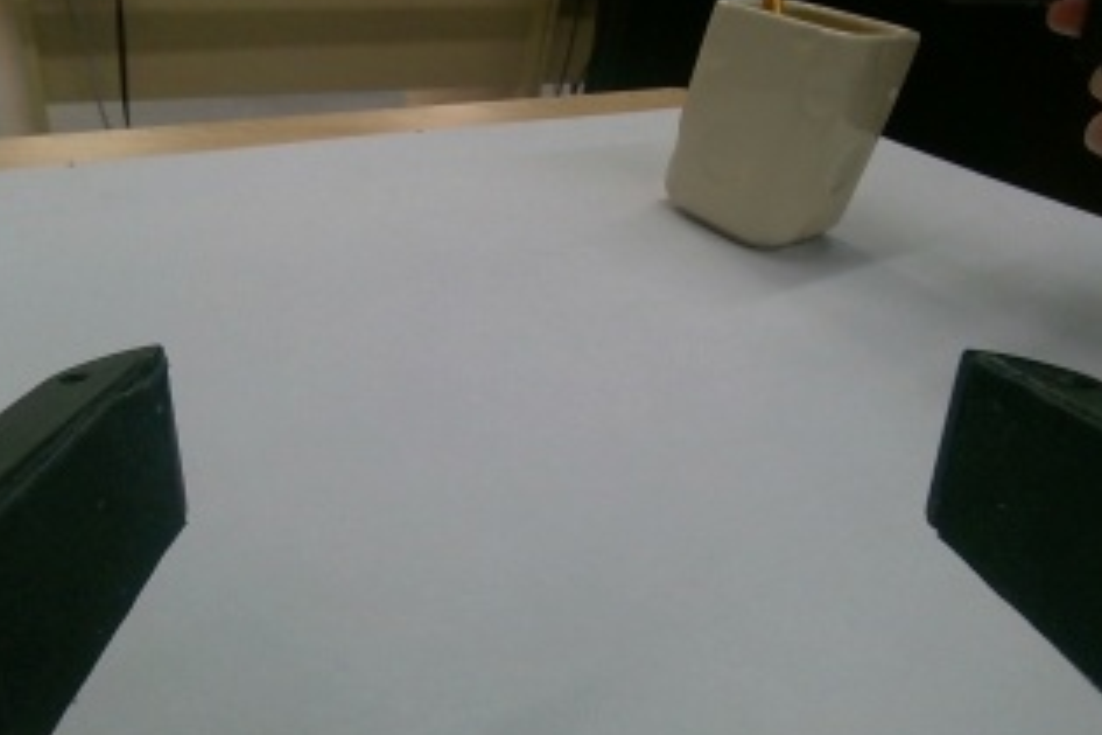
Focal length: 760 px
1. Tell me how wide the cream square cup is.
Maybe 9.4 centimetres.
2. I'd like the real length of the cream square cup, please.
Probably 13.3 centimetres.
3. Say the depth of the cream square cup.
Looks like 34.5 centimetres.
